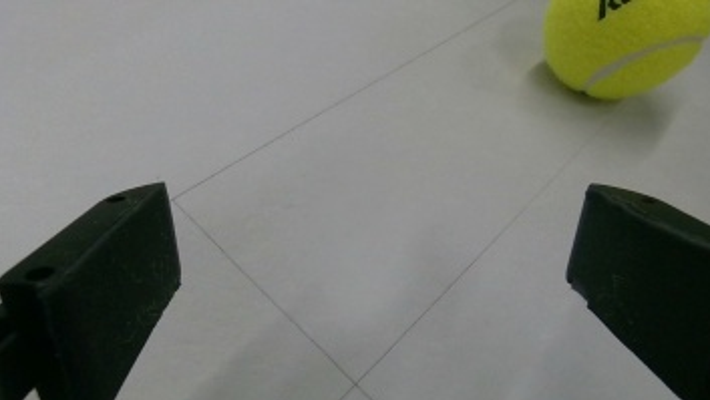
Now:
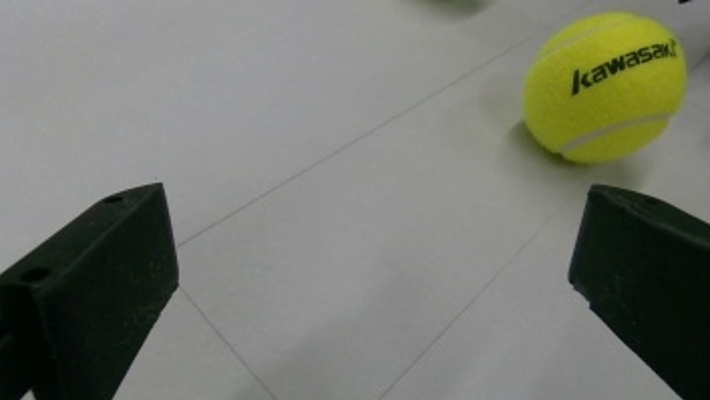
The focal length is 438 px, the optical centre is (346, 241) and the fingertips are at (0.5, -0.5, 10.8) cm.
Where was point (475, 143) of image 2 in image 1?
[494, 83]
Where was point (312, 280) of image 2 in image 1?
[333, 217]
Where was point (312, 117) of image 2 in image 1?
[324, 64]
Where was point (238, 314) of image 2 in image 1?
[259, 250]
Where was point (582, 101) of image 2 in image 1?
[610, 25]
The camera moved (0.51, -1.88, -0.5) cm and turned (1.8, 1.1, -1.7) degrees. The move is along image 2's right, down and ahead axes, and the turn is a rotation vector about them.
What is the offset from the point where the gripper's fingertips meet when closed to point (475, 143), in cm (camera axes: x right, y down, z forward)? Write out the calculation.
Match in image 1: (494, 83)
Lens distortion: small
Corrected for the turn = (494, 83) rotated by (-1.8, -1.1, 1.7) degrees = (488, 104)
Shift in y = 104 − 143 = -39 px
Pixels from centre = 104 − 241 = -137 px
Depth = (focal length × move down − pixels from centre × move ahead) ÷ shift = (438 × (-1.88) − (-137) × (-0.5)) ÷ (-39) = (-823.44 − 68.5) ÷ (-39) = -891.94 ÷ (-39) = 22.9 cm
Right of the camera = (x − centre x) × depth ÷ focal length = (475 − 346) × 22.9 ÷ 438 = 6.7 cm
Down from the camera = (y − centre y) × depth ÷ focal length = (143 − 241) × 22.9 ÷ 438 = -5.1 cm
From the fingertips = (right, down, depth) − fingertips = (6.7, -5.1, 22.9) − (0.5, -0.5, 10.8) = (6.2, -4.6, 12.1) cm
Between the fingers? no
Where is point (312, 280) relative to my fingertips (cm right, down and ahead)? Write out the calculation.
Match in image 1: (333, 217)
Lens distortion: small
Corrected for the turn = (333, 217) rotated by (-1.8, -1.1, 1.7) degrees = (325, 230)
Shift in y = 230 − 280 = -50 px
Pixels from centre = 230 − 241 = -11 px
Depth = (focal length × move down − pixels from centre × move ahead) ÷ shift = (438 × (-1.88) − (-11) × (-0.5)) ÷ (-50) = (-823.44 − 5.5) ÷ (-50) = -828.94 ÷ (-50) = 16.6 cm
Right of the camera = (x − centre x) × depth ÷ focal length = (312 − 346) × 16.6 ÷ 438 = -1.3 cm
Down from the camera = (y − centre y) × depth ÷ focal length = (280 − 241) × 16.6 ÷ 438 = 1.5 cm
From the fingertips = (right, down, depth) − fingertips = (-1.3, 1.5, 16.6) − (0.5, -0.5, 10.8) = (-1.8, 2.0, 5.8) cm
Between the fingers? no
